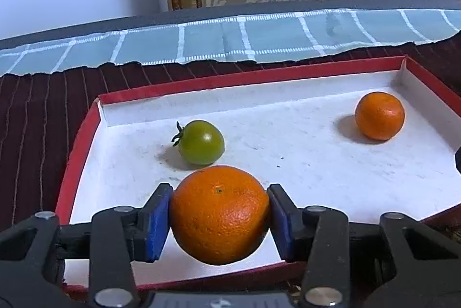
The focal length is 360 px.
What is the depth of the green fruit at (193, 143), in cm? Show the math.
True size ~ 3.9 cm
Edge pixels: (173, 143), (224, 143)
Size in pixels = 224 - 173 = 51 px
Depth = focal length * true size / size in pixels = 360 * 3.9 / 51 = 27.5 cm
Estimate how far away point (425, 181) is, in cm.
23.8
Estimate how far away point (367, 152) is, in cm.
27.2
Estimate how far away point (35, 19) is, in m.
0.807
